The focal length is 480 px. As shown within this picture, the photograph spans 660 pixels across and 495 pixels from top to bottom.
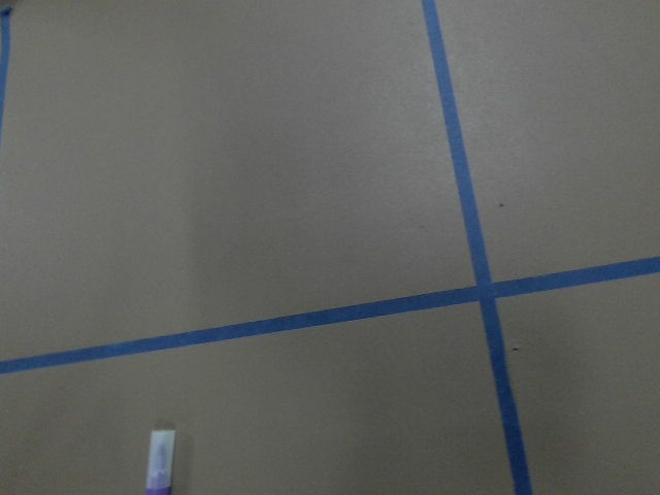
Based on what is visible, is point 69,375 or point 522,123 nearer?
point 522,123

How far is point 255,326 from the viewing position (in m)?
0.344

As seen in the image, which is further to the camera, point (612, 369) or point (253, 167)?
point (253, 167)

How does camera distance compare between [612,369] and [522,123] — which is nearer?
[612,369]

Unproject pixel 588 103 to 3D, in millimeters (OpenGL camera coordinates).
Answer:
(183, 101, -336)

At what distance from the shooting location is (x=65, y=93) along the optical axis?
1.480 feet

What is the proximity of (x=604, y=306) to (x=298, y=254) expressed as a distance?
8.09 inches

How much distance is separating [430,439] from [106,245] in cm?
29.1

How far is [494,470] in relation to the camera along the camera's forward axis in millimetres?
286

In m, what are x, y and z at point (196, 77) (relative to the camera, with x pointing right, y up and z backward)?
(-0.118, 0.149, -0.421)

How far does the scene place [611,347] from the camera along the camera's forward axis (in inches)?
11.44

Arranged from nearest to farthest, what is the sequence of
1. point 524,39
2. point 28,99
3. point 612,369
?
point 612,369, point 524,39, point 28,99

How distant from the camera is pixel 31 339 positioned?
0.384m

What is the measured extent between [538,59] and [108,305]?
14.96 inches

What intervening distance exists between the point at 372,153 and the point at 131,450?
279mm

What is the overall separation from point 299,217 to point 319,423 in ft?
0.484

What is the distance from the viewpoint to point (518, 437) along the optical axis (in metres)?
0.288

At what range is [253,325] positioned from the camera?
13.58 inches

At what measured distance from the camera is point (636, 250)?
302 millimetres

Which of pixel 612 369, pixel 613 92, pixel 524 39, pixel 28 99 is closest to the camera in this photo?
pixel 612 369

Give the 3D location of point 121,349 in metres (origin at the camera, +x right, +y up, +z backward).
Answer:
(-0.160, -0.079, -0.363)

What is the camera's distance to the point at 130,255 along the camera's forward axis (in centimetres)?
38.5

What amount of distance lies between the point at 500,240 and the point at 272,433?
202 millimetres
